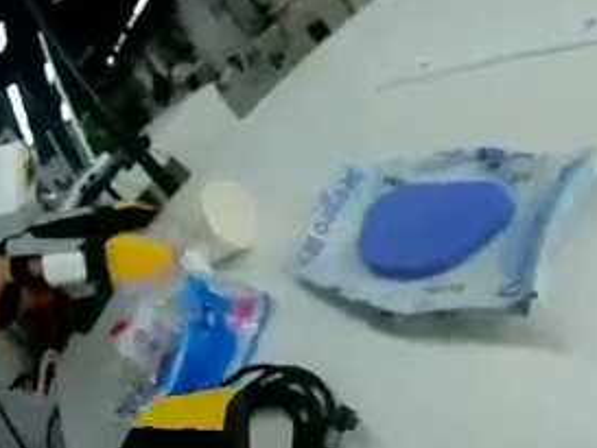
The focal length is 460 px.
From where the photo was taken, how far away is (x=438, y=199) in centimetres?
27.1

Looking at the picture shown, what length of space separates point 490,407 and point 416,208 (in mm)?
140

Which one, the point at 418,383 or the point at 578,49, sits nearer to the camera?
the point at 418,383

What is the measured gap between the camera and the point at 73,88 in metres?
0.823

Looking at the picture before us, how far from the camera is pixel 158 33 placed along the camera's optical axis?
201.90 inches

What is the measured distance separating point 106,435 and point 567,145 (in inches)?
18.99

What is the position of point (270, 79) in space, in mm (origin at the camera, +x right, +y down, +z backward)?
(-368, -1552, -4954)

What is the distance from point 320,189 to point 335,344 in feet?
0.642

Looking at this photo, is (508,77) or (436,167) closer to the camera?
(436,167)

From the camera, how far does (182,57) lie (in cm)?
522.8

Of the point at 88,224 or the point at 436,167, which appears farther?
the point at 88,224

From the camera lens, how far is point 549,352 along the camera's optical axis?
0.166 m

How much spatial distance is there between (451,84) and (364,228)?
0.198 meters

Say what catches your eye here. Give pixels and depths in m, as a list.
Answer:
- packet (434,230): 0.253 m

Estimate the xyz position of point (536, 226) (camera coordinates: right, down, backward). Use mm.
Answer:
(108, 2, -192)

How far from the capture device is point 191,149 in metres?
2.211

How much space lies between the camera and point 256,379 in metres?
0.280

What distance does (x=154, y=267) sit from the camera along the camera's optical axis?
31.2 cm
